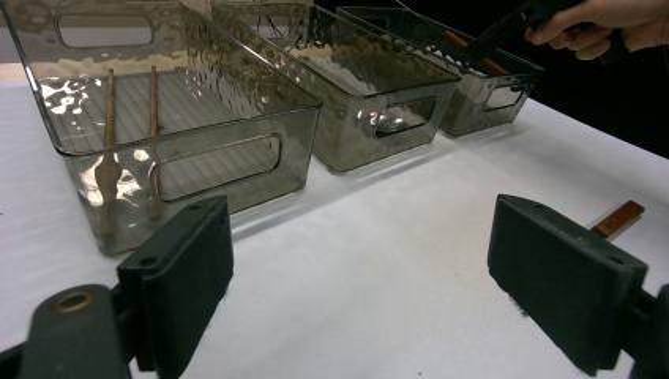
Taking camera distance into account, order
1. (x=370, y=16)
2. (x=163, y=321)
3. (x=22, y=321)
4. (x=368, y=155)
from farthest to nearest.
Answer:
(x=370, y=16)
(x=368, y=155)
(x=22, y=321)
(x=163, y=321)

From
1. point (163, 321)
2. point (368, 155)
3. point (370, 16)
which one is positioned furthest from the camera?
point (370, 16)

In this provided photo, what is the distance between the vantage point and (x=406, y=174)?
1.086ft

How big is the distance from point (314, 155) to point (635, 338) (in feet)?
0.905

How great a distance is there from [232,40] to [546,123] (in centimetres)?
45.3

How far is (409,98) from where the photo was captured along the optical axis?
0.303m

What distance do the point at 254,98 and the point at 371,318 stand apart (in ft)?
0.691

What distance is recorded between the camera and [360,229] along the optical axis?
261 millimetres

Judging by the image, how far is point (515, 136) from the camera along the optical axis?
44.8 centimetres

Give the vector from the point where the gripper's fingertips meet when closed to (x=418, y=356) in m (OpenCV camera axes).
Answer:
(0.038, 0.086, 0.078)

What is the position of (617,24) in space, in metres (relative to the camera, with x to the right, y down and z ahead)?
(0.277, -0.162, 0.333)

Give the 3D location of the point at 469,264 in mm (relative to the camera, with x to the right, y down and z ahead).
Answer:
(101, 56, 255)

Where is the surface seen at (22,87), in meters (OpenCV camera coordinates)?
(-0.295, -0.097, 0.322)

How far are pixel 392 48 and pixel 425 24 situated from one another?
20.6cm

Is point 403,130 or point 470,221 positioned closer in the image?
point 470,221

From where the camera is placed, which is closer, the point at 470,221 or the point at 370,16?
the point at 470,221

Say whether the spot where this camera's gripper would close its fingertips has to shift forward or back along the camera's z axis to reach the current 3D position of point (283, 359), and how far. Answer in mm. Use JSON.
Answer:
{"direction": "forward", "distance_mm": 63}

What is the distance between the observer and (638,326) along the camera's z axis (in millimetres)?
64

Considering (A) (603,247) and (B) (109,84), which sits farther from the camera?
(B) (109,84)

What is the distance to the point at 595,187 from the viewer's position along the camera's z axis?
1.260 ft

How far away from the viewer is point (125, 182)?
177 mm

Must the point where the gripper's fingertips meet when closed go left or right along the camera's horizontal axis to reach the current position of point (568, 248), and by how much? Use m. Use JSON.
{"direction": "right", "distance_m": 0.042}

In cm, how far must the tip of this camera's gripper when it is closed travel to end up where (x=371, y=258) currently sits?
13.6

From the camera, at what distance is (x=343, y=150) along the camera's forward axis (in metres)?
0.292

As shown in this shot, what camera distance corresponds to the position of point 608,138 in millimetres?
504

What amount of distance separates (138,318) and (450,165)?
0.341m

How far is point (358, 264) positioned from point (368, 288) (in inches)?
0.76
